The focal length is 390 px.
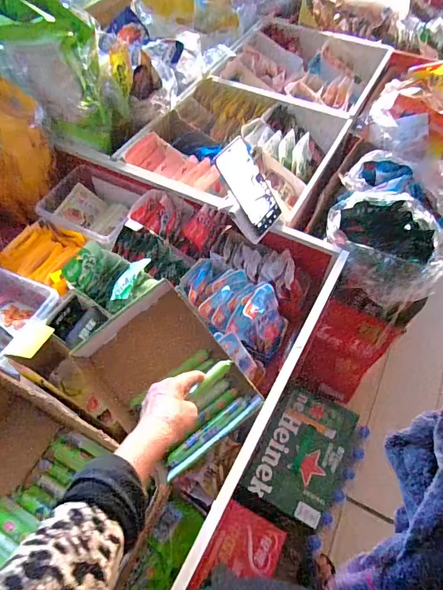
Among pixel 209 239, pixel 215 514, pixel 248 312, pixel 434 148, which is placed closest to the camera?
pixel 215 514

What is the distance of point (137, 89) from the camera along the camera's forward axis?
0.970 meters

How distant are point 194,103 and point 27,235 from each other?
0.565 metres

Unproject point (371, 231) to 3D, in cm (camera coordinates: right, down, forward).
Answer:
(28.7, -12.1, 75.0)

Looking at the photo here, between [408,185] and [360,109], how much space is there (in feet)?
1.018

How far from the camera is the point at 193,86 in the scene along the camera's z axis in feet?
3.485

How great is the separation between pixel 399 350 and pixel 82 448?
1299mm

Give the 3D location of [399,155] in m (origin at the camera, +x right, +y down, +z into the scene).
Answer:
(0.416, -0.327, 0.918)

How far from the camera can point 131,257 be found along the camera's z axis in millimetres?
780

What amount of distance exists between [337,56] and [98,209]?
0.963 metres

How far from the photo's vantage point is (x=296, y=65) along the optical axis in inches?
50.46

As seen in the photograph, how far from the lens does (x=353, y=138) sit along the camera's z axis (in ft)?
3.412

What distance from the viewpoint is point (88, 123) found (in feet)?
2.943

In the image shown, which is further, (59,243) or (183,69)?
(183,69)

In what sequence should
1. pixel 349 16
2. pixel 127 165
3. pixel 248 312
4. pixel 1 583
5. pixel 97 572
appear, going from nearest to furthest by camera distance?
pixel 1 583
pixel 97 572
pixel 248 312
pixel 127 165
pixel 349 16

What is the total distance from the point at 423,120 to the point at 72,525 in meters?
1.054

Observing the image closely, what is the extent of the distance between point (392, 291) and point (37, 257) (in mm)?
690

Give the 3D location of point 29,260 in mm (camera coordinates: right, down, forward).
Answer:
(-383, -68, 780)

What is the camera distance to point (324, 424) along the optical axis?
2.973 feet

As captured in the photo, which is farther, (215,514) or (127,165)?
(127,165)

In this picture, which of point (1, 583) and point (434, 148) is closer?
point (1, 583)

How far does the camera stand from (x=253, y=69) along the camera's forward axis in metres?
1.192

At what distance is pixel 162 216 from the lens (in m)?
0.809
